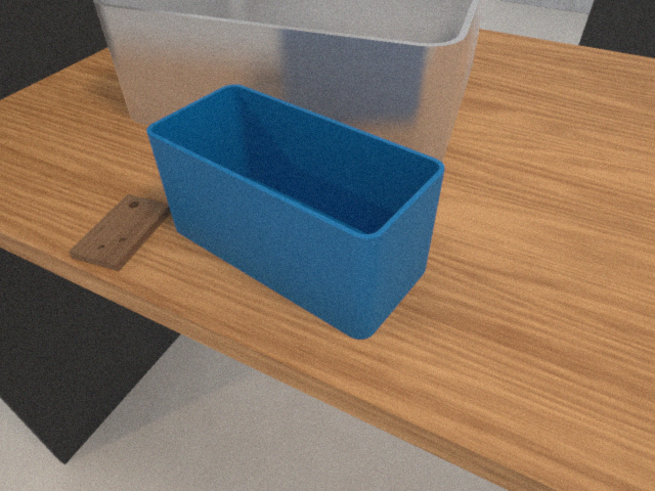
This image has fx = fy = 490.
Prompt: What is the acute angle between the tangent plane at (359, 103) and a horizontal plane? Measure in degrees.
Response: About 90 deg.

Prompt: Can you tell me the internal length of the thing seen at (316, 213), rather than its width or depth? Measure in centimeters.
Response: About 19.0 centimeters.

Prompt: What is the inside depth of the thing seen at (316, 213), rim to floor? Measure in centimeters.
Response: About 9.0 centimeters.

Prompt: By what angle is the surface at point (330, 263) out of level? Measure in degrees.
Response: About 90 deg.

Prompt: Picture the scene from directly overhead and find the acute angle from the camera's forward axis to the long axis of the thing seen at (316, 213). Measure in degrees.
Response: About 53 deg.

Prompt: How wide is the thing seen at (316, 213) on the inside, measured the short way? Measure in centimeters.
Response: About 8.6 centimeters.

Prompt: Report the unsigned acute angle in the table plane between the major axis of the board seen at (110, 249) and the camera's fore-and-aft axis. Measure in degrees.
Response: About 20 deg.

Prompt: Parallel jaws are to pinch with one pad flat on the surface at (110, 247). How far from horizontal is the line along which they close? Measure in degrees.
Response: About 89 deg.

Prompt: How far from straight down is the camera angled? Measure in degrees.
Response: About 46 deg.

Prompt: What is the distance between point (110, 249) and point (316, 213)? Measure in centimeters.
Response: About 19.4 centimeters.

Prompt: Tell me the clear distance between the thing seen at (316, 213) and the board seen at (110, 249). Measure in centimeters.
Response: About 1.3 centimeters.

